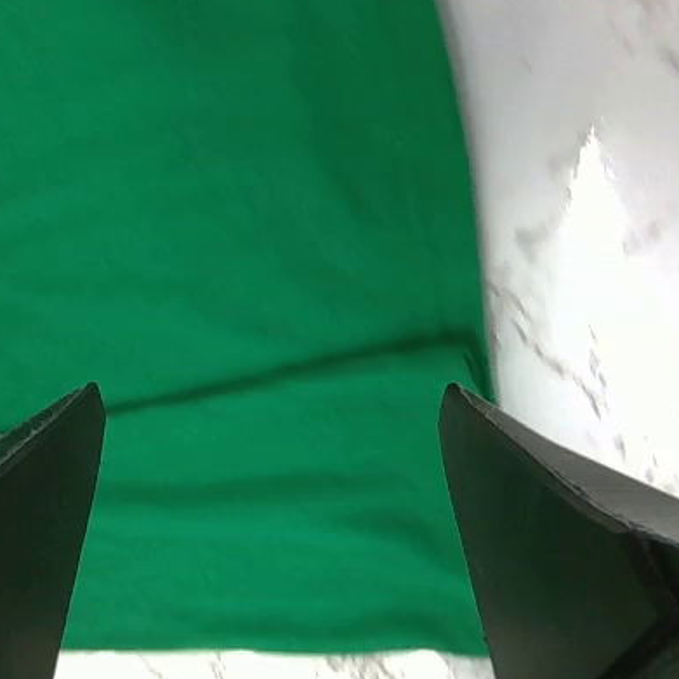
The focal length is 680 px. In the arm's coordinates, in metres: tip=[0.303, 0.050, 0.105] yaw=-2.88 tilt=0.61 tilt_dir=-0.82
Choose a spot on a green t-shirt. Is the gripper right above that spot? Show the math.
Green t-shirt: at (120, 141)
Where the gripper would land: (355, 287)
Gap right in the image ≈ -0.084 m
Gap up in the image ≈ 0.047 m
Image right, in the arm's axes = (cos(yaw), sin(yaw)) = (cos(-2.88), sin(-2.88)) = (-0.966, -0.259)
Image up, in the arm's axes = (-sin(yaw), cos(yaw)) = (0.259, -0.966)
Move = gap right × image right + gap up × image up = -0.084 × (-0.966, -0.259) + 0.047 × (0.259, -0.966) = (0.093, -0.024) m
Target = tip + move = (0.303, 0.050) + (0.093, -0.024) = (0.396, 0.026) m
Distance to move = √(0.093² + (-0.024)²) = 0.096 m
Lined up (within 0.02 m)? 0.096 ≥ 0.02, so no
